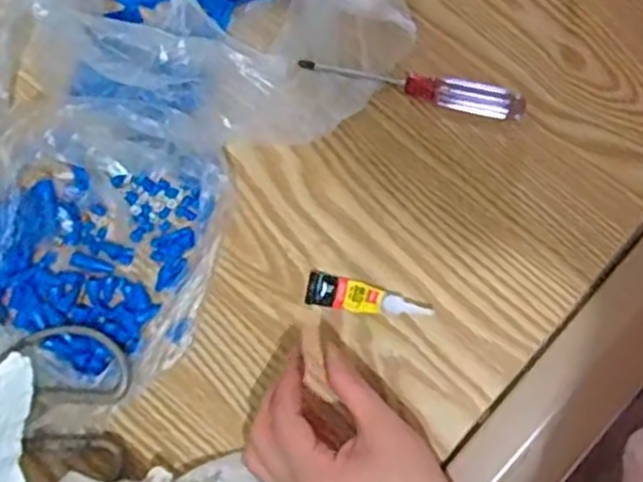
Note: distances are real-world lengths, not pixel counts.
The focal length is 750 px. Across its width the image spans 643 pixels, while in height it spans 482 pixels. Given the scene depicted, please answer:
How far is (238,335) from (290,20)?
8.23 inches

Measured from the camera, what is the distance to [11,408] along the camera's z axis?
484 mm

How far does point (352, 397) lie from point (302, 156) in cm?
16.4

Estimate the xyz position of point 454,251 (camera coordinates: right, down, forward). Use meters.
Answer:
(0.086, 0.006, 0.472)

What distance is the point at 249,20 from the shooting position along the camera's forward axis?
0.52m

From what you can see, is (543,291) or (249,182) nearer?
(543,291)

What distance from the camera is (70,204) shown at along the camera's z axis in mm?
527

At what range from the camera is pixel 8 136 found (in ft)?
1.65

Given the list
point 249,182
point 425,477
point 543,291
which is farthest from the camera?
point 249,182

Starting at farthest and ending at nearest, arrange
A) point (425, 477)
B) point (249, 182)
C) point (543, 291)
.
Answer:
1. point (249, 182)
2. point (543, 291)
3. point (425, 477)

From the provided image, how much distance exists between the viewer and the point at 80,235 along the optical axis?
20.60 inches

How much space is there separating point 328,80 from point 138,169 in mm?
132

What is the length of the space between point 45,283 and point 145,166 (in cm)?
9.8

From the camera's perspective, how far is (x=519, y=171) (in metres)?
0.47

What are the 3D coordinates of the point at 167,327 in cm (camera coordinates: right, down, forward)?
(-9.2, 5.1, 50.0)

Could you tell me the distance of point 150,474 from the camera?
479mm

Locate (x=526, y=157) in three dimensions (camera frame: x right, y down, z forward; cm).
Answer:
(13.4, -5.4, 47.0)

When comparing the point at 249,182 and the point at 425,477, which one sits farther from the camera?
the point at 249,182

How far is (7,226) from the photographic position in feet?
1.64

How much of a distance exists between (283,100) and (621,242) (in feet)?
0.78

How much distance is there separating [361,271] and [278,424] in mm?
110

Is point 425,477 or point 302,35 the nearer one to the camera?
point 425,477

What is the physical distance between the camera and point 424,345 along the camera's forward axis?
468mm
